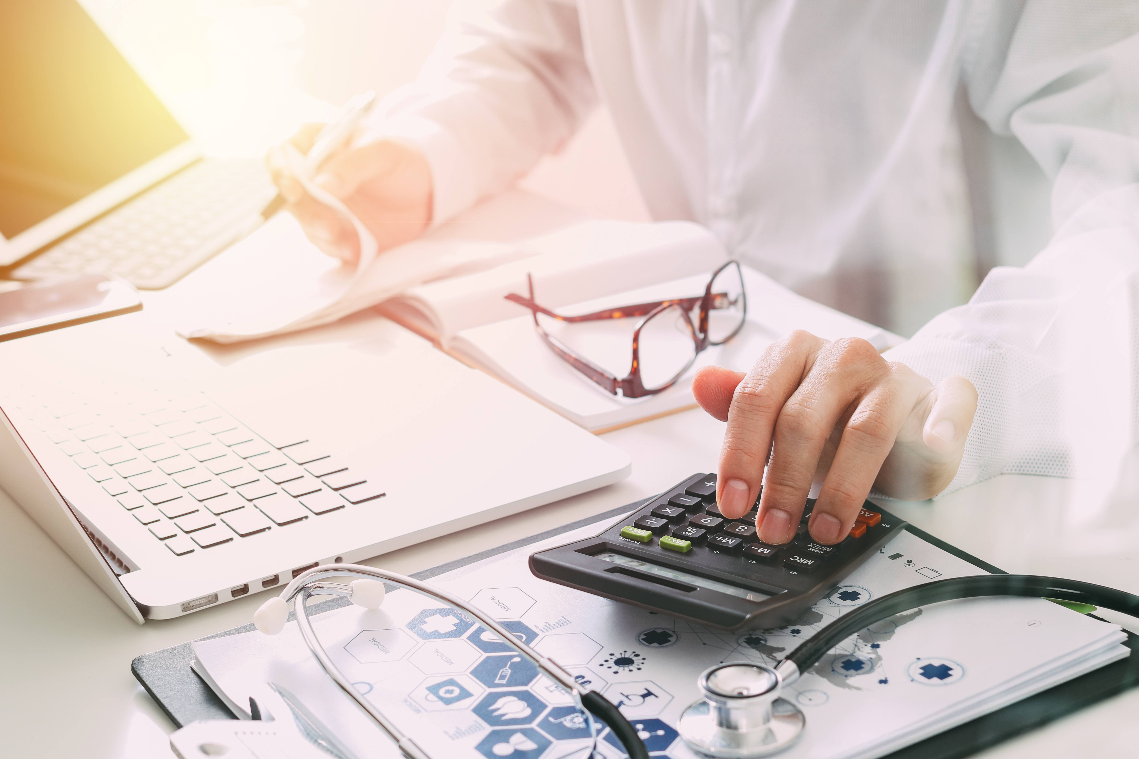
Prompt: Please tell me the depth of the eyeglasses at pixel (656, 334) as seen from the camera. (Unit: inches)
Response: 30.5 inches

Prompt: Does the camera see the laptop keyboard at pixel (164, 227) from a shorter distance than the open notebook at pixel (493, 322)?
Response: no

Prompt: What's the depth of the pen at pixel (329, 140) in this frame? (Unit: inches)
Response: 34.7 inches

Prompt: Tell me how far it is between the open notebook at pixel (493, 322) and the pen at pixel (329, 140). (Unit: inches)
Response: 7.3 inches

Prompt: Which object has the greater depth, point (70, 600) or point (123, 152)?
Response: point (123, 152)

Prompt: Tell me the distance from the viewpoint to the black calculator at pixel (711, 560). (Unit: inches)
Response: 21.5 inches

